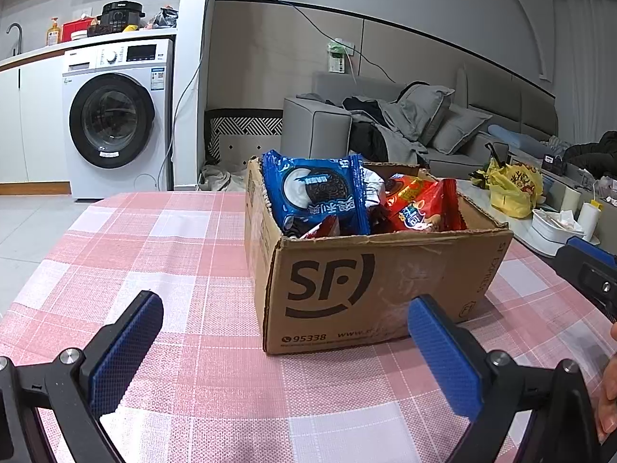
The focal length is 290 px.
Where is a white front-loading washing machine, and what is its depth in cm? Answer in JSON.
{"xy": [116, 87], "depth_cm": 124.9}
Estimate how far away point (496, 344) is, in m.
0.214
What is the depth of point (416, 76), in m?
2.179
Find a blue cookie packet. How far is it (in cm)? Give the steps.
Position in the image: (305, 190)
Edges: (267, 194), (365, 191)
Size in pixels = √((365 − 267)² + (194 − 191)²) = 98 px
True size ≈ 7.8 cm
Depth = focal length × true size / size in pixels = 290 × 7.8 / 98 = 23.1 cm
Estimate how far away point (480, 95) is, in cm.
230.6
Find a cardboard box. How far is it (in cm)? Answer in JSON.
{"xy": [331, 292], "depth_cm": 19.2}
